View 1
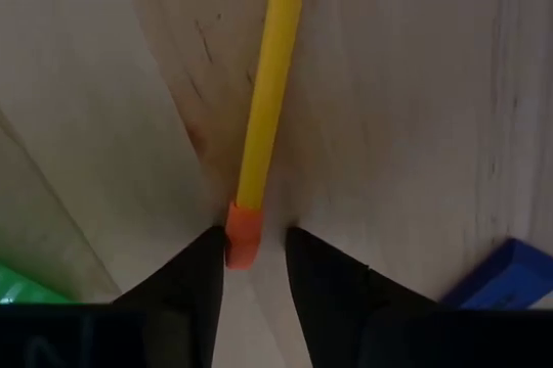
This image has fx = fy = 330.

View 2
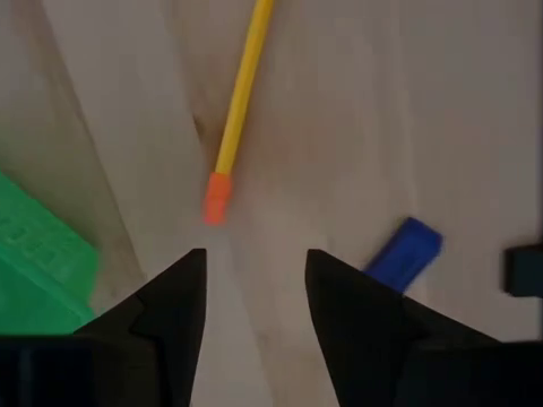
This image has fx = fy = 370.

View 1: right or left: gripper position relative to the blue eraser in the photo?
left

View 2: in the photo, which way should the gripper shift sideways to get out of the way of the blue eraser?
left

